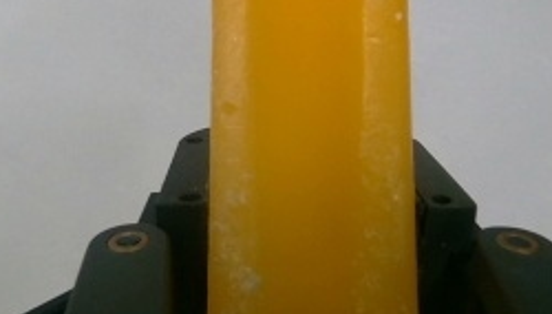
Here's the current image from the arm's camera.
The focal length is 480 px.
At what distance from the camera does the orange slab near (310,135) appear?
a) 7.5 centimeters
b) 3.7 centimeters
a) 7.5 centimeters
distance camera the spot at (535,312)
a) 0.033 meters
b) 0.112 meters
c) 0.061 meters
c) 0.061 meters
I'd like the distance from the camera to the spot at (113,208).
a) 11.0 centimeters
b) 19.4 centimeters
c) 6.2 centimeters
b) 19.4 centimeters
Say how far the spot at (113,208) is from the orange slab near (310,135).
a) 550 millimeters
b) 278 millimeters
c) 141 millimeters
c) 141 millimeters
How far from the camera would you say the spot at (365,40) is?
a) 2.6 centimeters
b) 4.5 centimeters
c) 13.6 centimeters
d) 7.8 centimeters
d) 7.8 centimeters
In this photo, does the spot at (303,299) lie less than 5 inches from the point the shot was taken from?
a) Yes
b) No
a) Yes
